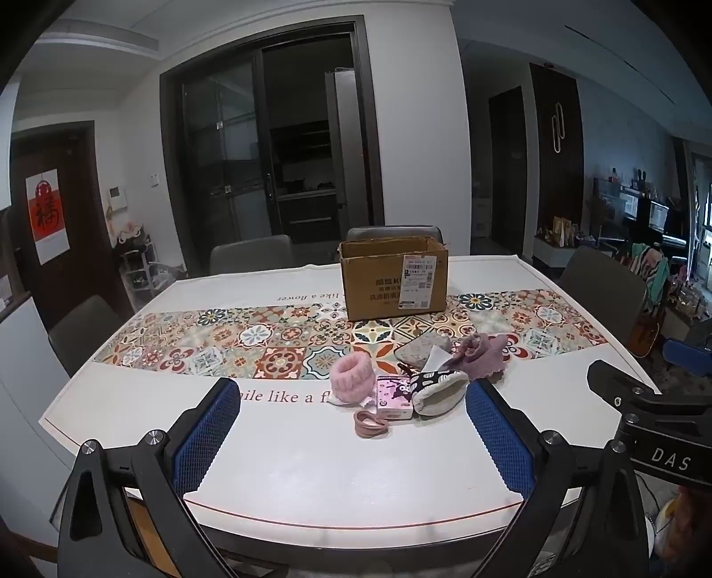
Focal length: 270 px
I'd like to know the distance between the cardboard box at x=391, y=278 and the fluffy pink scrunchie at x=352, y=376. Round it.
I'd say 26 centimetres.

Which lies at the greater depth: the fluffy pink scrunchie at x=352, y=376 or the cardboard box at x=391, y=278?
The cardboard box, it's more distant.

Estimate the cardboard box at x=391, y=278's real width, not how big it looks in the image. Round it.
It measures about 23 centimetres.

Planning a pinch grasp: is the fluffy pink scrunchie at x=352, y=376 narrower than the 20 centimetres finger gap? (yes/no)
Yes

